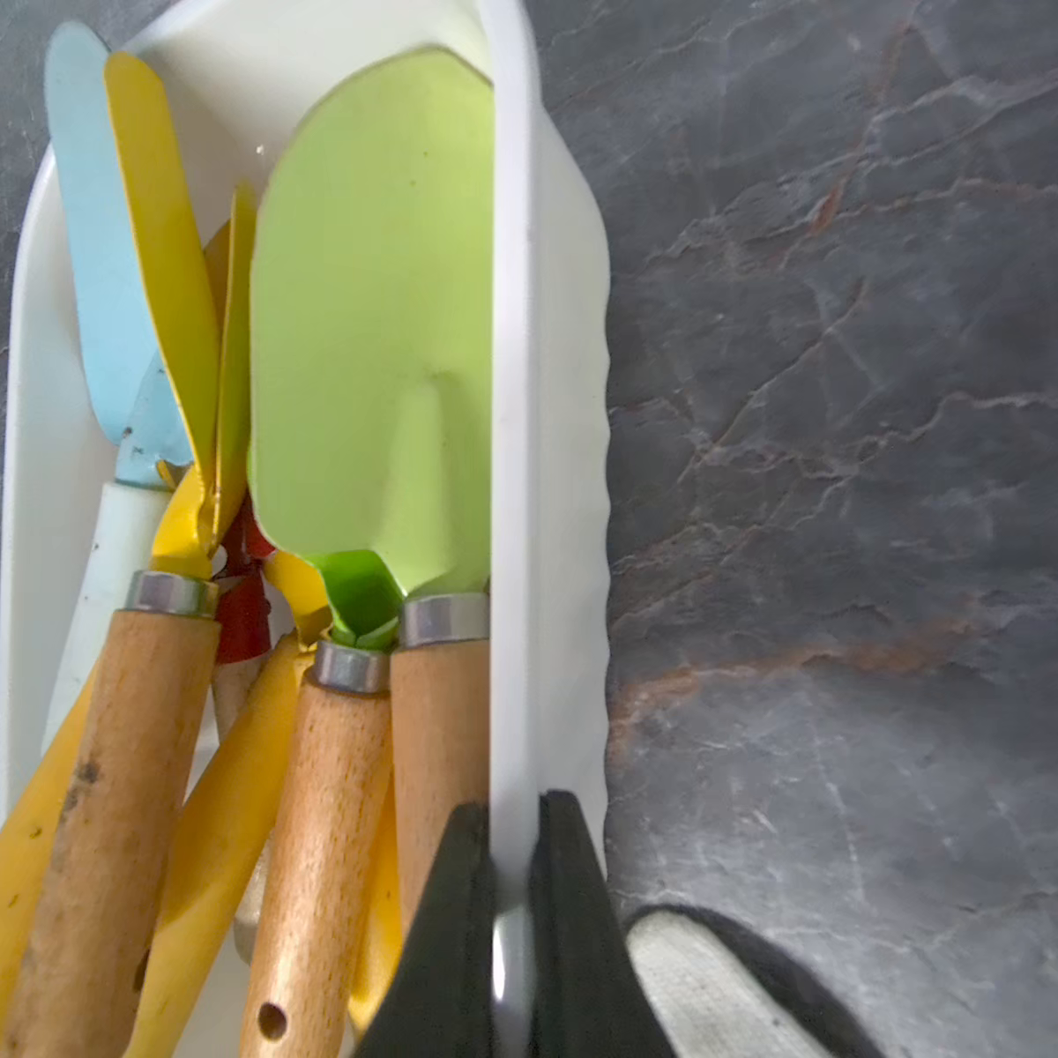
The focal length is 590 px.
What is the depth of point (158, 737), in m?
0.124
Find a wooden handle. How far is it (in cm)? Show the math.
Position in the image: (84, 964)
Opposite edges: (58, 827), (167, 852)
Size in the image = √((167 - 58)² + (852 - 827)²) = 112 px
True size ≈ 2.2 cm
Depth = focal length × true size / size in the image = 590 × 2.2 / 112 = 11.6 cm
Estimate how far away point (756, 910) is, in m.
0.131
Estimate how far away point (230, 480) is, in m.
0.135
